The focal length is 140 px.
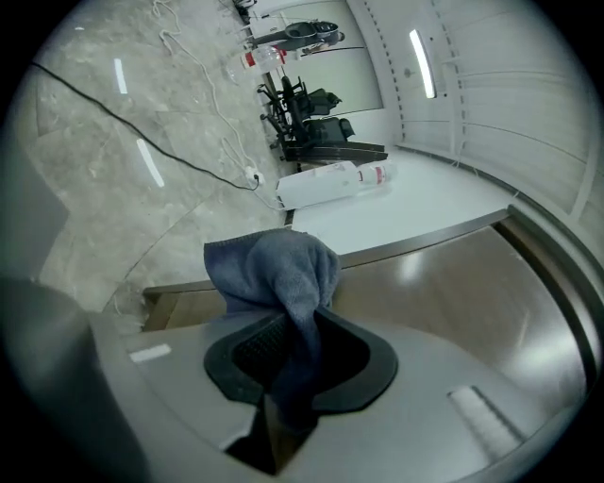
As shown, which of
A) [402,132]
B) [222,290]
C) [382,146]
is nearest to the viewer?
[222,290]

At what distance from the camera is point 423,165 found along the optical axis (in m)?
1.69

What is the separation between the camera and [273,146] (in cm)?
148.2

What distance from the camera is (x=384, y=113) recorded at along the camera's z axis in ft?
8.11

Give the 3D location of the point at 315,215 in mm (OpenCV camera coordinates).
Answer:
(103, -190, 1338)

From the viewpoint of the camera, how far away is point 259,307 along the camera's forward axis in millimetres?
106

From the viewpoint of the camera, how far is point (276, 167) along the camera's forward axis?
1597 mm

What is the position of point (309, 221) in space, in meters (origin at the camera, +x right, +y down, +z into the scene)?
(0.038, -0.131, 1.290)

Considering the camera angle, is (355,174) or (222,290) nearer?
(222,290)

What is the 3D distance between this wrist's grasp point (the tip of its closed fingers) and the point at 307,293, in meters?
0.02

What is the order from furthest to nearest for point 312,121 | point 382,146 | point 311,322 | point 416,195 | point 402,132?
point 402,132 > point 382,146 > point 312,121 > point 416,195 > point 311,322

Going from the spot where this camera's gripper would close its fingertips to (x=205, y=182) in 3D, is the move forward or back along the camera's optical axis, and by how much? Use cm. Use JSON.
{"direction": "forward", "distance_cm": 40.1}

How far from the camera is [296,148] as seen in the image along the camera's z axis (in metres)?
2.07

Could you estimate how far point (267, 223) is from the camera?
104.3 cm

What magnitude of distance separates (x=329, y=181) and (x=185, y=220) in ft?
4.01

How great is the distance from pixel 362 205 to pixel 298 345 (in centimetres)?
133.8

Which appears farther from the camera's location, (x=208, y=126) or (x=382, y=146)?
(x=382, y=146)

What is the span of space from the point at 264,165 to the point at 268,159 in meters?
0.18

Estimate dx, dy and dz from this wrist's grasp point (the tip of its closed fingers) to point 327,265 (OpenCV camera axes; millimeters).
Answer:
(24, -30, 1)

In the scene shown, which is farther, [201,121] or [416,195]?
[416,195]

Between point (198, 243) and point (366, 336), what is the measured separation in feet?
1.82

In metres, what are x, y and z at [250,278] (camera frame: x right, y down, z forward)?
(-0.044, 0.035, 0.108)

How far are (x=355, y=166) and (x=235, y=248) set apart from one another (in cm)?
148.4

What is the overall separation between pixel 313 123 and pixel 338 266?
7.394 feet

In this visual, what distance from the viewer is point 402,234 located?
83.6 cm

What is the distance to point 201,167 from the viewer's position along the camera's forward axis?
492 mm

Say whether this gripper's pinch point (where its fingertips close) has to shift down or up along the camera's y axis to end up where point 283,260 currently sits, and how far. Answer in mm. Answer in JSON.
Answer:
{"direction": "up", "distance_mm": 35}
